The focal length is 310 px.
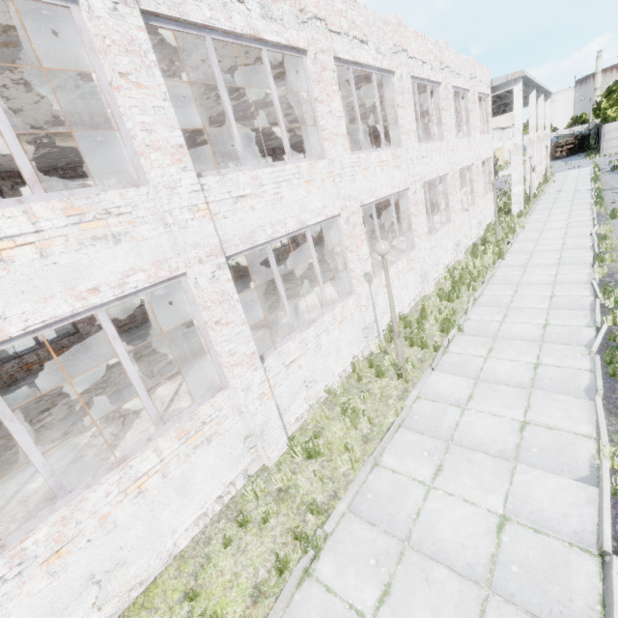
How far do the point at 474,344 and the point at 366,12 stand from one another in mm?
9427

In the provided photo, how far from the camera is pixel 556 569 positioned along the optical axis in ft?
12.0

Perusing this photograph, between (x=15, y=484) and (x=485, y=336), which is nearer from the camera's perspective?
(x=15, y=484)

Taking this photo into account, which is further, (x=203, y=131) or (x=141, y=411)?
(x=203, y=131)

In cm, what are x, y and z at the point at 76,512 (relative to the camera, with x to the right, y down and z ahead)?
(-294, 258, 392)

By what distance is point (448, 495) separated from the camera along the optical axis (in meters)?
4.75

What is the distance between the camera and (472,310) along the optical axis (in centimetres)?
1009

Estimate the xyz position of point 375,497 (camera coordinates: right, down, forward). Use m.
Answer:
(1.07, 3.06, 5.02)

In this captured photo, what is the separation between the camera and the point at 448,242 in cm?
1427

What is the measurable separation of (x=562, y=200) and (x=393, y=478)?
2572 centimetres

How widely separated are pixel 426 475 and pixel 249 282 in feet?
43.5

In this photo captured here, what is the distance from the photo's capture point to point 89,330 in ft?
40.8

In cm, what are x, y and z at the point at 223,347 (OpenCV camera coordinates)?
(-144, 64, 521)

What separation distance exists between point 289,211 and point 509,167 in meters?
71.7

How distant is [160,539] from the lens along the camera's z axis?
4.74 meters

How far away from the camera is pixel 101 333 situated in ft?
41.9

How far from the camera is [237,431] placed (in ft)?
18.8

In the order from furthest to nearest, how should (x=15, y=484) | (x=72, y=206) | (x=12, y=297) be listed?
(x=15, y=484)
(x=72, y=206)
(x=12, y=297)

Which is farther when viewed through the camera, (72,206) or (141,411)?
(141,411)

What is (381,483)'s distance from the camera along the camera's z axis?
5223mm

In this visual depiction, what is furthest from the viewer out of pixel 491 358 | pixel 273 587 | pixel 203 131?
pixel 203 131

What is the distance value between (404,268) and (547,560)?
8369 mm

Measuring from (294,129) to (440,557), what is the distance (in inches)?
680
